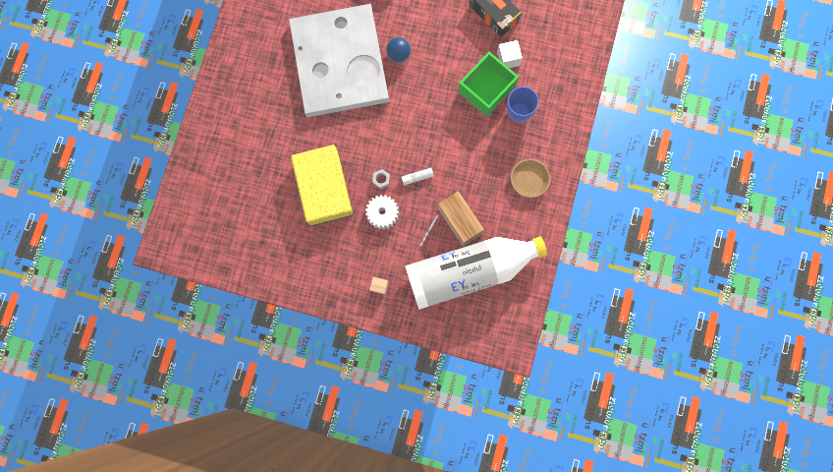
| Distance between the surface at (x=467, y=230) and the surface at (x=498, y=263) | 0.073 m |
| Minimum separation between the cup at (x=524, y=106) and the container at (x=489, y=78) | 0.010 m |
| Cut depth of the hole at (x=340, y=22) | 0.014 m |
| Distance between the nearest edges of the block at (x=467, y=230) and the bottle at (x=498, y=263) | 0.006 m |
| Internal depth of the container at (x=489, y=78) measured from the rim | 0.039 m |
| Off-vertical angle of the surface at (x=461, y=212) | 90° |
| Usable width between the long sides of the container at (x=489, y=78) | 0.055 m |
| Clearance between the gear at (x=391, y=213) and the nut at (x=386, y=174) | 0.014 m |
